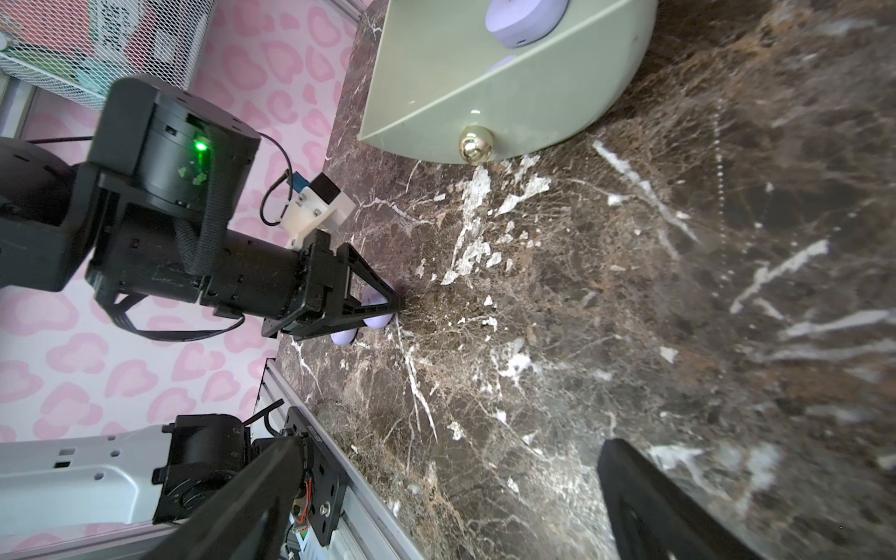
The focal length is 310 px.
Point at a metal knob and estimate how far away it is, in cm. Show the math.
Location: (477, 141)
Endpoints: (459, 144), (493, 144)
Span in the image = 493 - 459 = 34 px
Physical span: about 2.2 cm
Distance = focal length * physical span / span in the image = 310 * 2.2 / 34 = 20.1 cm
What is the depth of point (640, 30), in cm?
11.5
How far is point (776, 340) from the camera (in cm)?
12.5
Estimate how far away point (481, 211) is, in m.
0.267
